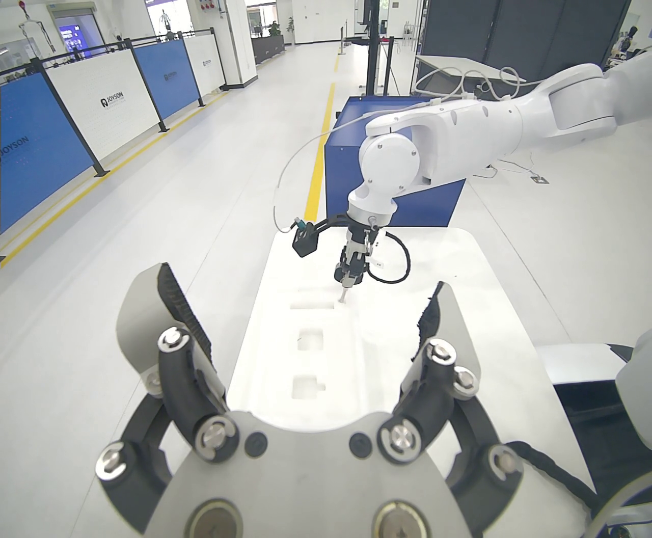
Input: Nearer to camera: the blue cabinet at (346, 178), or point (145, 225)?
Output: The blue cabinet at (346, 178).
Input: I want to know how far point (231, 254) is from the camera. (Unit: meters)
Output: ~1.625 meters.
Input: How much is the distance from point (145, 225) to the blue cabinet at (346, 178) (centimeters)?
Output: ~185.7 centimeters.
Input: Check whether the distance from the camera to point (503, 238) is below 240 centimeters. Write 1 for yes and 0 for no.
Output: 1
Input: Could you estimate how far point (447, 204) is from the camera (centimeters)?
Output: ~74.1 centimeters.
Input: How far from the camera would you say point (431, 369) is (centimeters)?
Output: ~7.8 centimeters.
